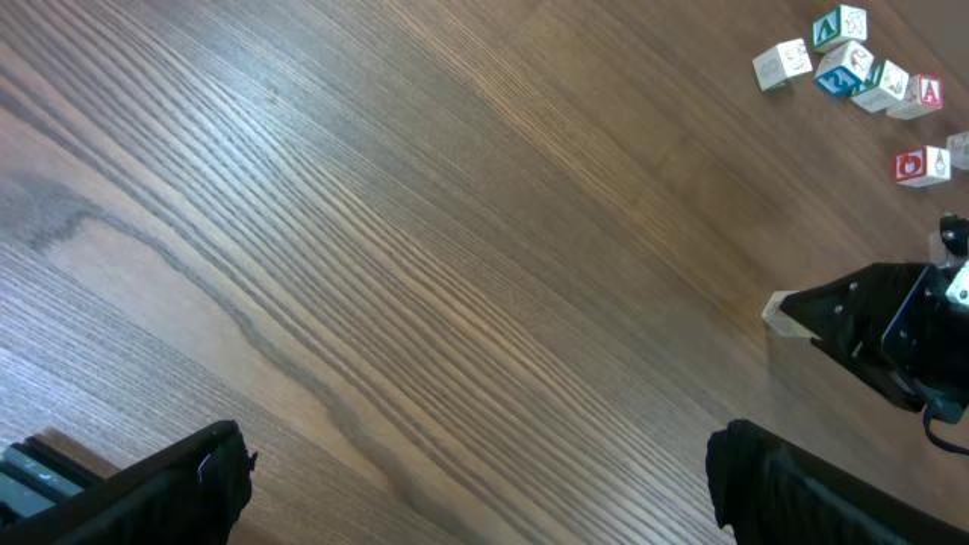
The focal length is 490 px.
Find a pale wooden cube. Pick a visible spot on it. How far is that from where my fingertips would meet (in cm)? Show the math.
Where the fingertips would meet: pixel (481, 447), depth: about 9.5 cm
Pale wooden cube: pixel (880, 93), depth: about 45.7 cm
Ahead = object depth - fingertip depth = 45.7 - 9.5 = 36.2 cm
Right of the fingertips: about 37.2 cm
Down from the fingertips: about -20.4 cm
Distance = sqrt(ahead^2 + right^2 + down^2) = sqrt(36.2^2 + 37.2^2 + (-20.4)^2) = 55.8 cm
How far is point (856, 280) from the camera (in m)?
0.343
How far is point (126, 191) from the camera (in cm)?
30.8
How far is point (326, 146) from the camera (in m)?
0.342
